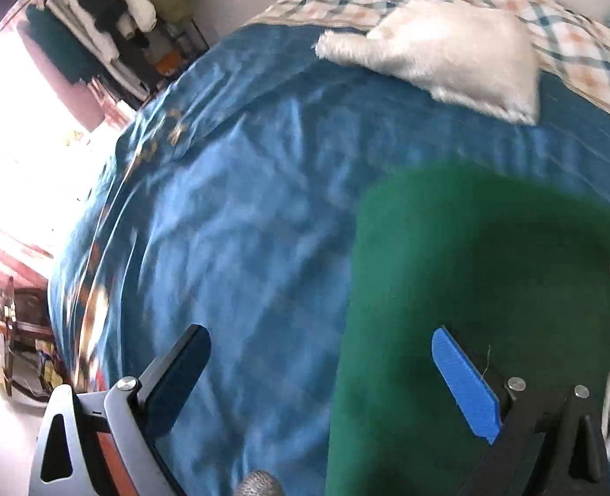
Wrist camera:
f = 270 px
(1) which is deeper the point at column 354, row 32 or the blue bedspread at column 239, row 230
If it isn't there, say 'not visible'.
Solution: The point at column 354, row 32 lies farther out.
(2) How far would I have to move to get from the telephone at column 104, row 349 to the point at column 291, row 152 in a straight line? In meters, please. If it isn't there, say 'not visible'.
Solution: not visible
